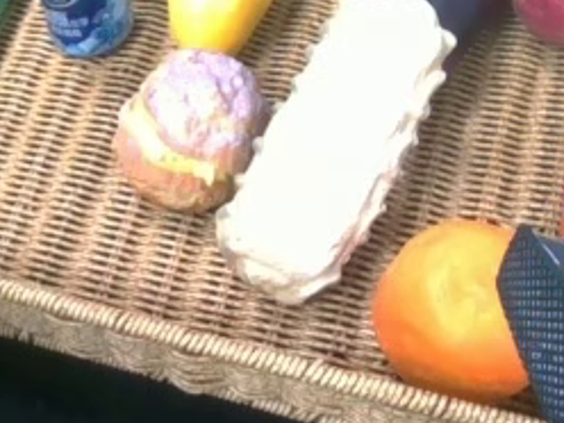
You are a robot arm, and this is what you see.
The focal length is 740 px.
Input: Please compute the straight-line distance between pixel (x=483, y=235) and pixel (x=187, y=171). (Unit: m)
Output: 0.132 metres
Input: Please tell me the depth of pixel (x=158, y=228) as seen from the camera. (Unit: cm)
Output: 37.4 centimetres
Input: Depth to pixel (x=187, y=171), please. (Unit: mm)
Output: 345 millimetres
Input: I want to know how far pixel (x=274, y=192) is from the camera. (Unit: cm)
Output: 33.0 centimetres
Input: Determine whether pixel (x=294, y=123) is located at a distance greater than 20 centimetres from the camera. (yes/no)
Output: yes
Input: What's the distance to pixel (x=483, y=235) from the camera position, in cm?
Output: 30.2 centimetres
